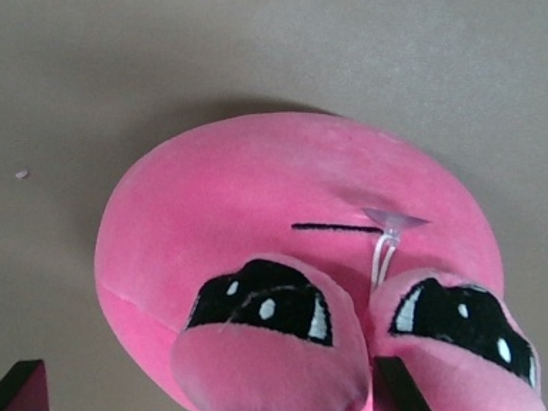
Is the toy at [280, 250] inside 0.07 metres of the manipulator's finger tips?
yes

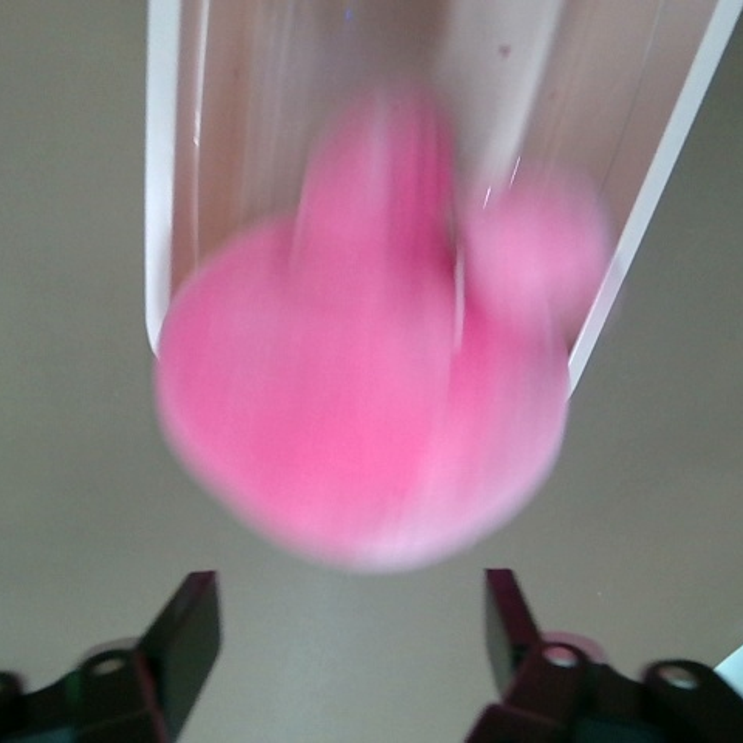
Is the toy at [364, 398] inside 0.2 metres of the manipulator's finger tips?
yes

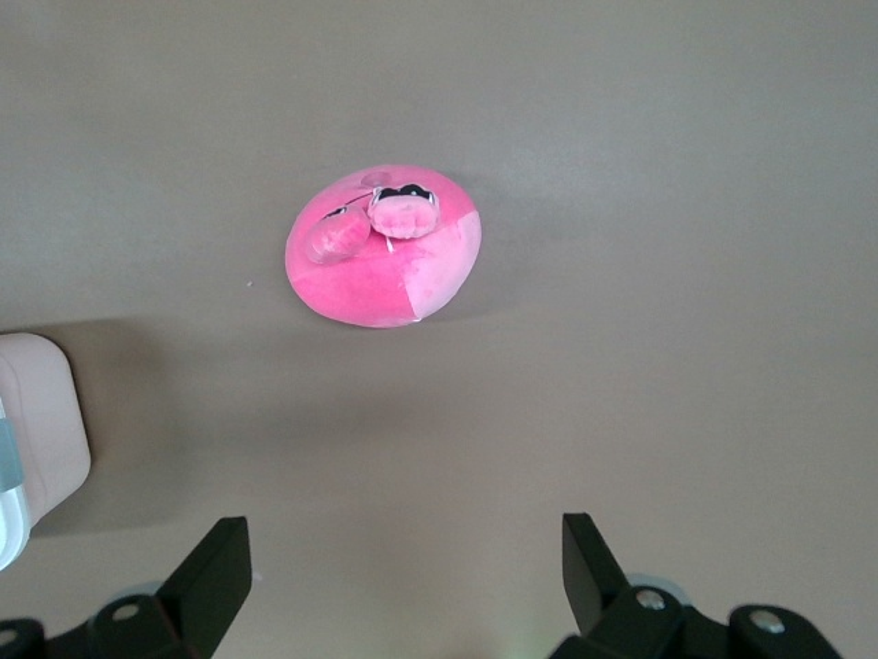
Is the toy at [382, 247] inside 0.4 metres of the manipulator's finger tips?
yes

